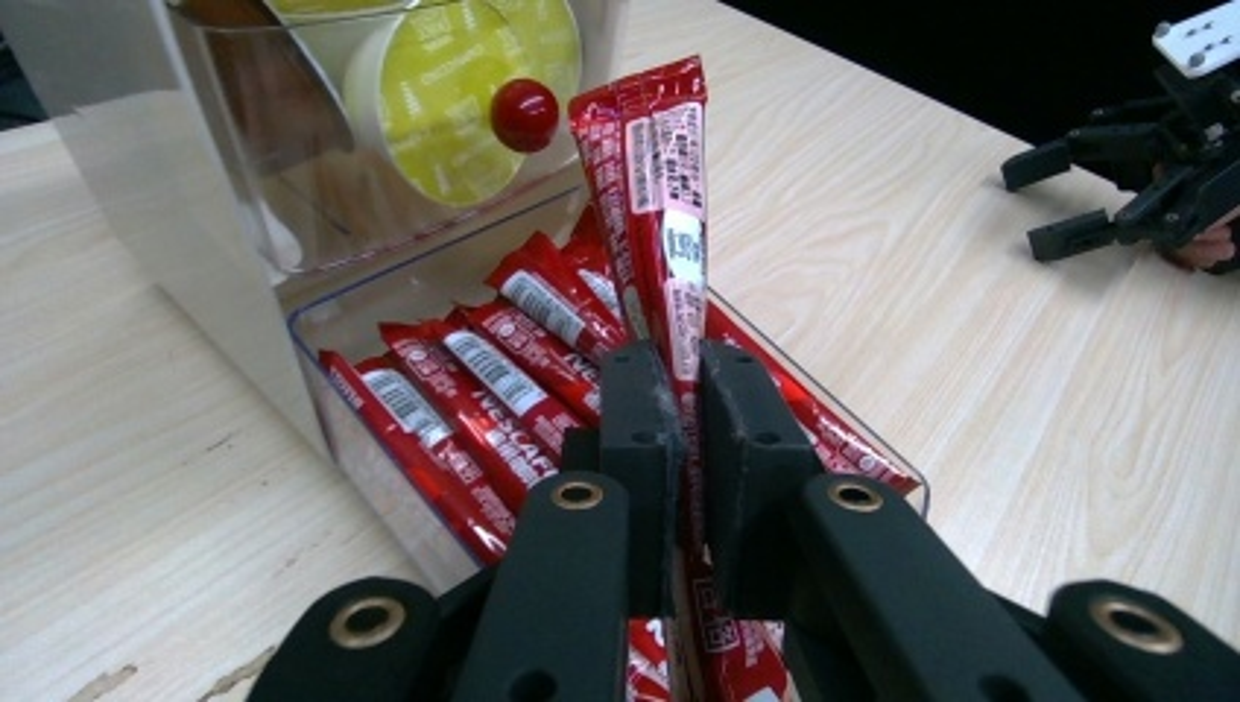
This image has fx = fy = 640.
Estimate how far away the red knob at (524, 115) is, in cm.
14.9
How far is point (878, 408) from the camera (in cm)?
29.8
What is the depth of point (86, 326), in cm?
26.2
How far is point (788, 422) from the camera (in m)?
0.081
